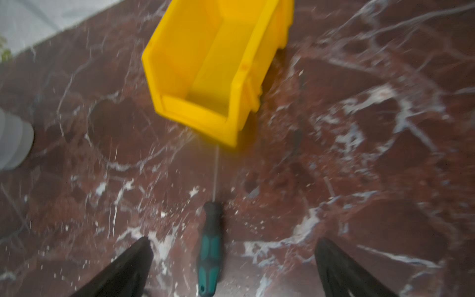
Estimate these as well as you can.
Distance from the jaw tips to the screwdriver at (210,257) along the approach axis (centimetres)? 4 centimetres
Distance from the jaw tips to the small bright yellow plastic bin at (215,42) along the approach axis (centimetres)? 23 centimetres
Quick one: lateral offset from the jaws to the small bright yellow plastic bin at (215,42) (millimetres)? left: 30 millimetres
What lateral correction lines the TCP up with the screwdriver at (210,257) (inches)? left: 1 inch
